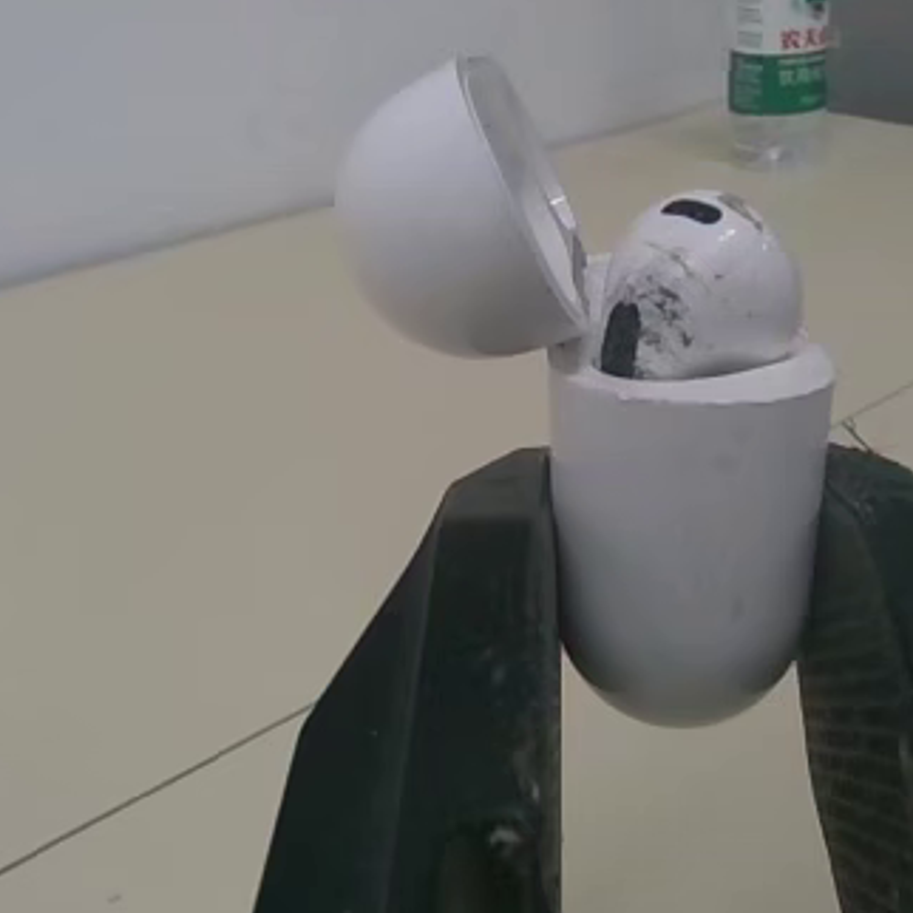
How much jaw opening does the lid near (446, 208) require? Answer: 0.6 inches
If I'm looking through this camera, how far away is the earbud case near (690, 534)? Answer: 3.0 inches
